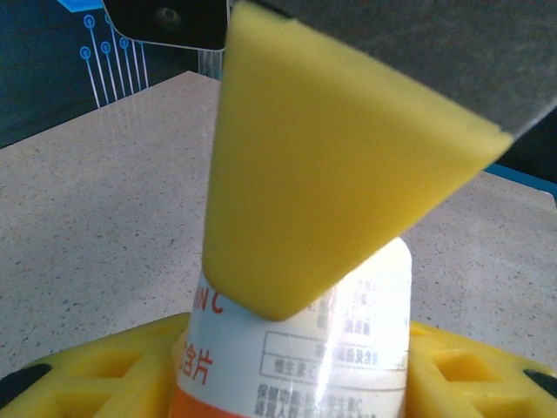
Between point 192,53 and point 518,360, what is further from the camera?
point 192,53

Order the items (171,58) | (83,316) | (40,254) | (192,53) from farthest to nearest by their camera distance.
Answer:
1. (192,53)
2. (171,58)
3. (40,254)
4. (83,316)

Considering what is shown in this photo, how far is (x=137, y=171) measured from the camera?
43.8 cm

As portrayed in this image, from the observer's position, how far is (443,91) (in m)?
0.033

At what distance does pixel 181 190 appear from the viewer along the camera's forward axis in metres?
0.423

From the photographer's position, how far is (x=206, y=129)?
54.1 centimetres

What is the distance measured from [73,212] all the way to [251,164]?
0.398 meters

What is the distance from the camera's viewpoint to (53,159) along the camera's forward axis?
0.433 meters

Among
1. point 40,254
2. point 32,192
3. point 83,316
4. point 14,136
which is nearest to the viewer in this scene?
point 83,316

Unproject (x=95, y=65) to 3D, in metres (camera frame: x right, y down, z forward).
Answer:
(-0.281, -0.219, 0.515)

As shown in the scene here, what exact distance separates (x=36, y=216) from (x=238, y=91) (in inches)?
16.22

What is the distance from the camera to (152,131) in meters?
0.515

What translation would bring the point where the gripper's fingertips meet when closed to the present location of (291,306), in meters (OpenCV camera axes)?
(0.001, -0.020, -0.044)

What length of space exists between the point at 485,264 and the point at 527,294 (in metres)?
0.050

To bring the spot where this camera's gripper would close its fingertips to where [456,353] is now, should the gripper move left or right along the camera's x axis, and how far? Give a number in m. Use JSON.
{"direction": "right", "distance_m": 0.036}

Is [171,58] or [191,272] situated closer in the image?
[191,272]

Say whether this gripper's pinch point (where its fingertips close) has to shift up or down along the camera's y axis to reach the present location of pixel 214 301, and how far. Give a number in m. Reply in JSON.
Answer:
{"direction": "up", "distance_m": 0.018}

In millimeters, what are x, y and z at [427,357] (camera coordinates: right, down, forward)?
(30, 30, 68)

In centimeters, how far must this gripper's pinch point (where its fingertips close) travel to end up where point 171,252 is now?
27.8

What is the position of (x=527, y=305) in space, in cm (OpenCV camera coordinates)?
(26.4, 10.2, 35.4)

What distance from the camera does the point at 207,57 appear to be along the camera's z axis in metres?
0.716

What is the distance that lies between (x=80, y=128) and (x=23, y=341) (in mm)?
336

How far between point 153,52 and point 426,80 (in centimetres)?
67.9

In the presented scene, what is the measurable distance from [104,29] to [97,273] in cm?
39.2

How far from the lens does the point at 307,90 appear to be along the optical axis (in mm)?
35

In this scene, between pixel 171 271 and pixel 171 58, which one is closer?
pixel 171 271

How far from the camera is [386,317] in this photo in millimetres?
61
